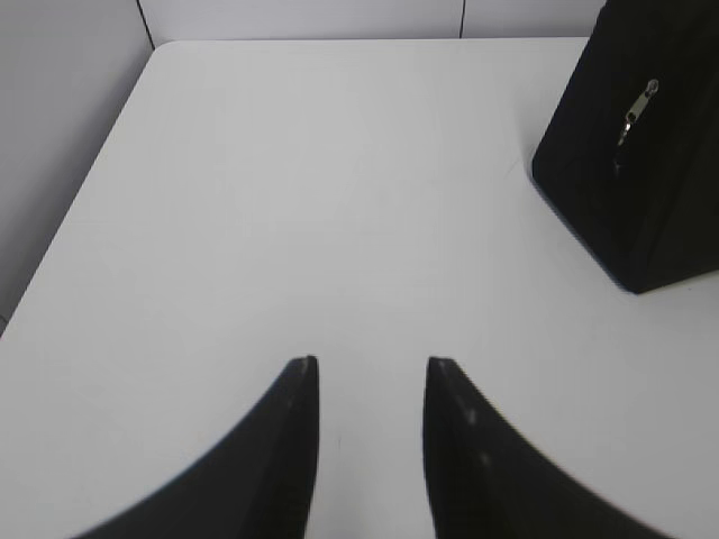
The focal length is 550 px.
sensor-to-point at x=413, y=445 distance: 0.35 meters
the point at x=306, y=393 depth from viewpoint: 0.10 meters
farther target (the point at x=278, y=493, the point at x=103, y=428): The point at x=103, y=428
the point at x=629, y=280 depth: 0.41 meters
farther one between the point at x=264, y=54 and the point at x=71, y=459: The point at x=264, y=54
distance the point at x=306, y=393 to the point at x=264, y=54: 0.63 meters
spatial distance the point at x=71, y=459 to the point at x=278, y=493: 0.33 meters
